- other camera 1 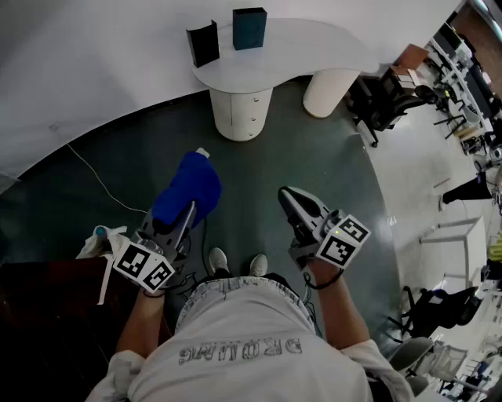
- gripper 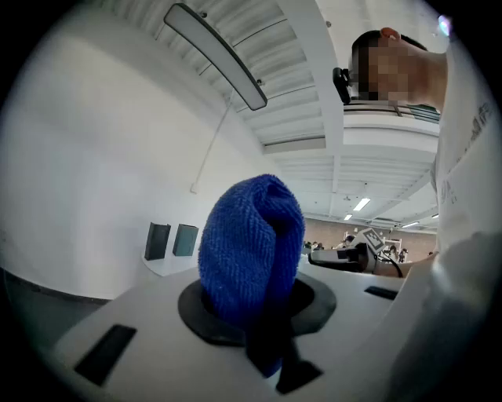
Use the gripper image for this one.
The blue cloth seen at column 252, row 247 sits 0.06 meters from the camera.
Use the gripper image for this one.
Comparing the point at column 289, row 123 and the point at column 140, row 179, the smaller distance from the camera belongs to the point at column 140, row 179.
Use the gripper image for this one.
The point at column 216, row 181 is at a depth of 1.37 meters.
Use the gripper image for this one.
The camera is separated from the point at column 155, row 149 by 0.80 meters.
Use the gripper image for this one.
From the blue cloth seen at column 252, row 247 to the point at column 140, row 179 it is 1.13 meters.
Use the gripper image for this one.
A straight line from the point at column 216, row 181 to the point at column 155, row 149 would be 0.72 meters long.
